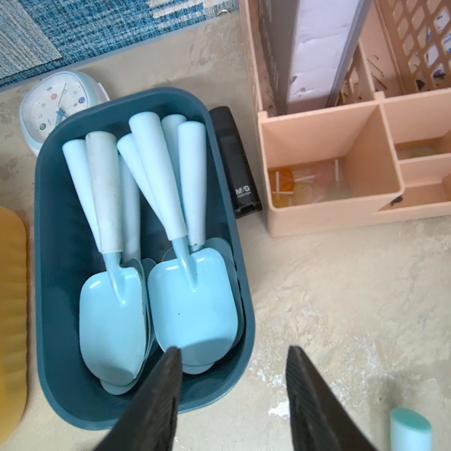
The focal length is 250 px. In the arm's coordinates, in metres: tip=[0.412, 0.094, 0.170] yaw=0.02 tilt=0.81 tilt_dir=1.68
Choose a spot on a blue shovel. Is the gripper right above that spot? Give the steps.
Blue shovel: at (194, 312)
Where the gripper would land: (247, 347)
Error right in the picture ≈ -0.048 m
Error up in the picture ≈ 0.022 m
Picture right, in the arm's axes = (cos(yaw), sin(yaw)) = (cos(0.02), sin(0.02)) = (1.000, 0.020)
Picture up, in the arm's axes = (-sin(yaw), cos(yaw)) = (-0.020, 1.000)
Move = error right · picture right + error up · picture up = -0.048 · (1.000, 0.020) + 0.022 · (-0.020, 1.000) = (-0.048, 0.021) m
New position = tip + move = (0.412, 0.094) + (-0.048, 0.021) = (0.364, 0.115) m
Length of the move = √((-0.048)² + 0.021²) = 0.052 m
Lined up (within 0.02 m)? 0.052 ≥ 0.02, so no
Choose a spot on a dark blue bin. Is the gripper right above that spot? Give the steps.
Dark blue bin: at (68, 260)
Where the gripper would land: (247, 347)
Error right in the picture ≈ -0.165 m
Error up in the picture ≈ 0.063 m
Picture right, in the arm's axes = (cos(yaw), sin(yaw)) = (cos(0.02), sin(0.02)) = (1.000, 0.020)
Picture up, in the arm's axes = (-sin(yaw), cos(yaw)) = (-0.020, 1.000)
Move = error right · picture right + error up · picture up = -0.165 · (1.000, 0.020) + 0.063 · (-0.020, 1.000) = (-0.166, 0.060) m
New position = tip + move = (0.412, 0.094) + (-0.166, 0.060) = (0.246, 0.154) m
Length of the move = √((-0.166)² + 0.060²) = 0.177 m
Lined up (within 0.02 m)? 0.177 ≥ 0.02, so no
